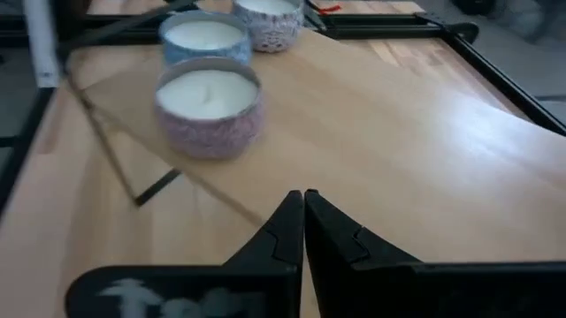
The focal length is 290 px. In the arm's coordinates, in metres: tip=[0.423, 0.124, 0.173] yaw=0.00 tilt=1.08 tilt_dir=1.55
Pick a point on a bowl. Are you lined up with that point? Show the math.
Bowl: pixel (215, 138)
Going straight down, the gripper lands at: (300, 251)
Error right in the picture ≈ -0.044 m
Error up in the picture ≈ 0.047 m
Picture right, in the arm's axes = (cos(yaw), sin(yaw)) = (cos(0.00), sin(0.00)) = (1.000, 0.000)
Picture up, in the arm's axes = (-sin(yaw), cos(yaw)) = (0.000, 1.000)
Move = error right * picture right + error up * picture up = -0.044 * (1.000, 0.000) + 0.047 * (0.000, 1.000) = (-0.044, 0.047) m
New position = tip + move = (0.423, 0.124) + (-0.044, 0.047) = (0.379, 0.171) m
Length of the move = sqrt((-0.044)^2 + 0.047^2) = 0.064 m
Lined up (within 0.02 m)? 0.064 >= 0.02, so no
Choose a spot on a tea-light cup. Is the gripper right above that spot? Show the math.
Tea-light cup: pixel (209, 105)
Going straight down, the gripper lands at: (300, 251)
Error right in the picture ≈ -0.049 m
Error up in the picture ≈ 0.063 m
Picture right, in the arm's axes = (cos(yaw), sin(yaw)) = (cos(0.00), sin(0.00)) = (1.000, 0.000)
Picture up, in the arm's axes = (-sin(yaw), cos(yaw)) = (0.000, 1.000)
Move = error right * picture right + error up * picture up = -0.049 * (1.000, 0.000) + 0.063 * (0.000, 1.000) = (-0.049, 0.063) m
New position = tip + move = (0.423, 0.124) + (-0.049, 0.063) = (0.374, 0.187) m
Length of the move = sqrt((-0.049)^2 + 0.063^2) = 0.080 m
Lined up (within 0.02 m)? 0.080 >= 0.02, so no
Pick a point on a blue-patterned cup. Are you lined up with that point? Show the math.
Blue-patterned cup: pixel (178, 52)
Going straight down, the gripper lands at: (300, 251)
Error right in the picture ≈ -0.076 m
Error up in the picture ≈ 0.111 m
Picture right, in the arm's axes = (cos(yaw), sin(yaw)) = (cos(0.00), sin(0.00)) = (1.000, 0.000)
Picture up, in the arm's axes = (-sin(yaw), cos(yaw)) = (0.000, 1.000)
Move = error right * picture right + error up * picture up = -0.076 * (1.000, 0.000) + 0.111 * (0.000, 1.000) = (-0.076, 0.111) m
New position = tip + move = (0.423, 0.124) + (-0.076, 0.111) = (0.347, 0.235) m
Length of the move = sqrt((-0.076)^2 + 0.111^2) = 0.135 m
Lined up (within 0.02 m)? 0.135 >= 0.02, so no
